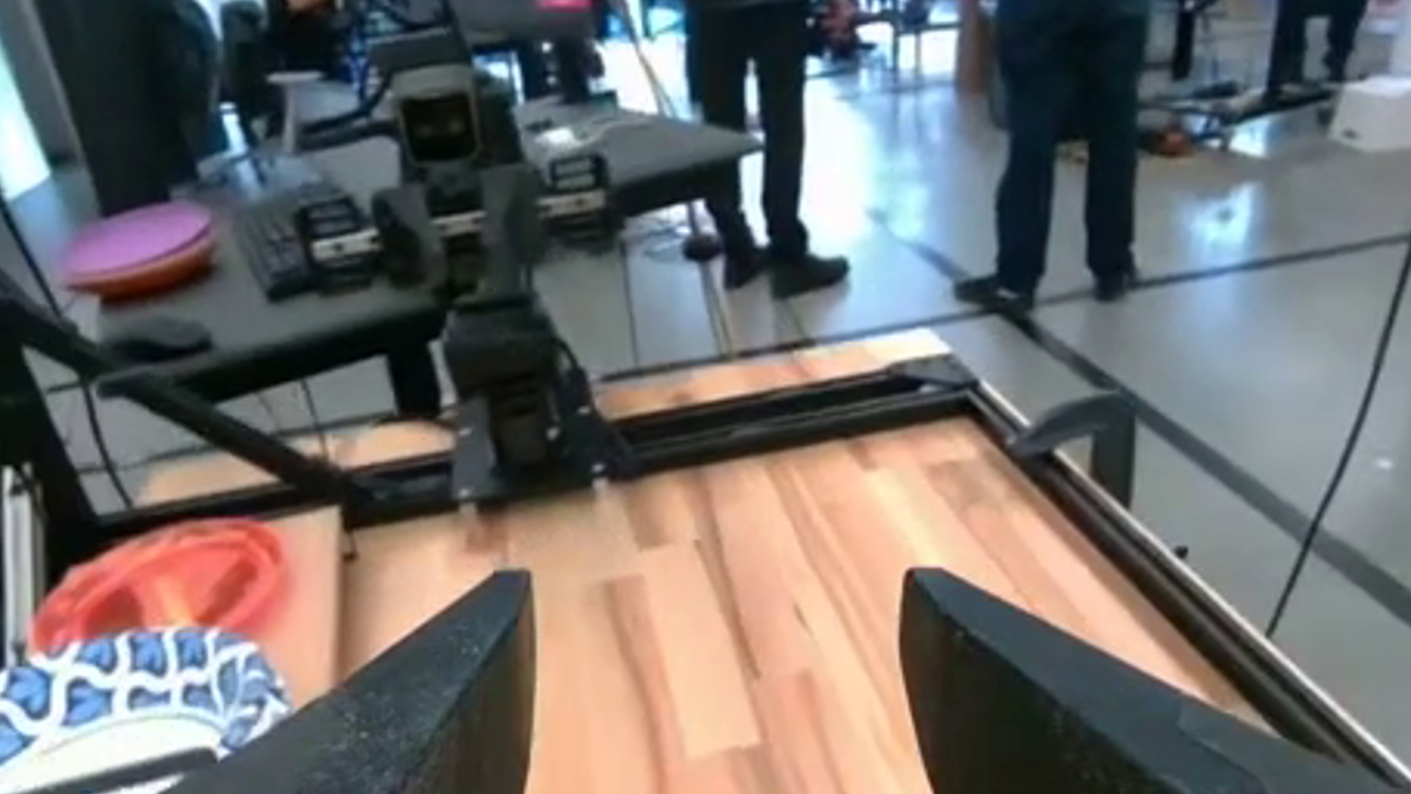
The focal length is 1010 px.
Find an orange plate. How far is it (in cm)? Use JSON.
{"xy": [181, 581], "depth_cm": 67.9}
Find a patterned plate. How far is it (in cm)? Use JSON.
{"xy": [57, 724], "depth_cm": 50.8}
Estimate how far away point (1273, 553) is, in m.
1.89
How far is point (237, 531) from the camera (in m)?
0.69
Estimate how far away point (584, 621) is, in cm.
65.9
